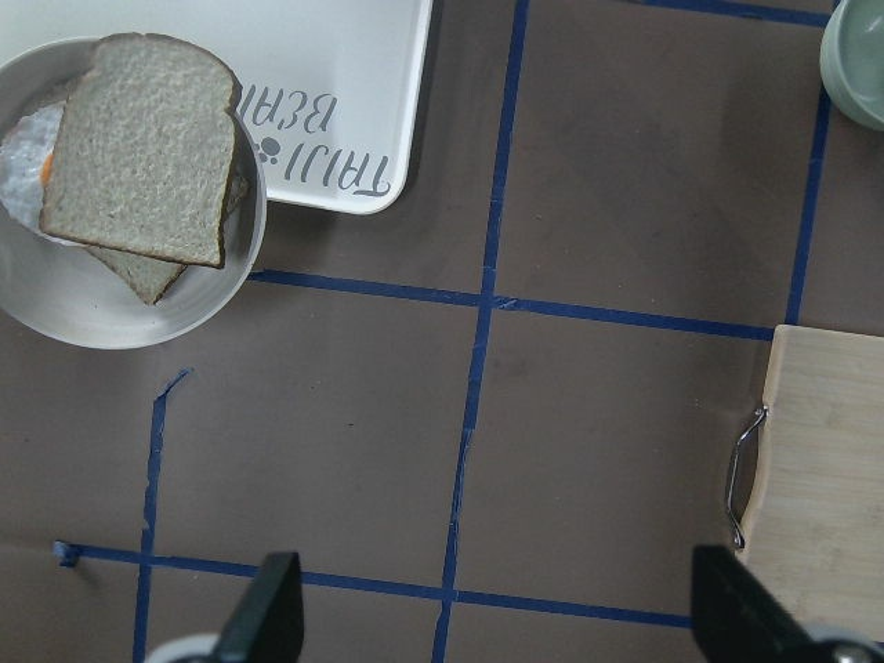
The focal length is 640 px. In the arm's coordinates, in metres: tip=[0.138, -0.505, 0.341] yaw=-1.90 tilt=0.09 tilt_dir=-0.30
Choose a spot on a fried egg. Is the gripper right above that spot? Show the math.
Fried egg: at (25, 148)
Where the gripper would land: (463, 395)
Error right in the image: about -0.261 m
Error up in the image: about 0.169 m
Image right, in the arm's axes = (cos(yaw), sin(yaw)) = (cos(-1.90), sin(-1.90)) = (-0.323, -0.946)
Image up, in the arm's axes = (-sin(yaw), cos(yaw)) = (0.946, -0.323)
Move = error right * image right + error up * image up = -0.261 * (-0.323, -0.946) + 0.169 * (0.946, -0.323) = (0.244, 0.192) m
Target = tip + move = (0.138, -0.505) + (0.244, 0.192) = (0.382, -0.313) m
Distance to move = sqrt(0.244^2 + 0.192^2) = 0.310 m
Lined up (within 0.02 m)? 0.310 >= 0.02, so no
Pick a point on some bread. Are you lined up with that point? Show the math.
Bread: at (145, 145)
Where the gripper would land: (463, 395)
Error right in the image: about -0.182 m
Error up in the image: about 0.164 m
Image right, in the arm's axes = (cos(yaw), sin(yaw)) = (cos(-1.90), sin(-1.90)) = (-0.323, -0.946)
Image up, in the arm's axes = (-sin(yaw), cos(yaw)) = (0.946, -0.323)
Move = error right * image right + error up * image up = -0.182 * (-0.323, -0.946) + 0.164 * (0.946, -0.323) = (0.214, 0.119) m
Target = tip + move = (0.138, -0.505) + (0.214, 0.119) = (0.352, -0.386) m
Distance to move = sqrt(0.214^2 + 0.119^2) = 0.245 m
Lined up (within 0.02 m)? 0.245 >= 0.02, so no
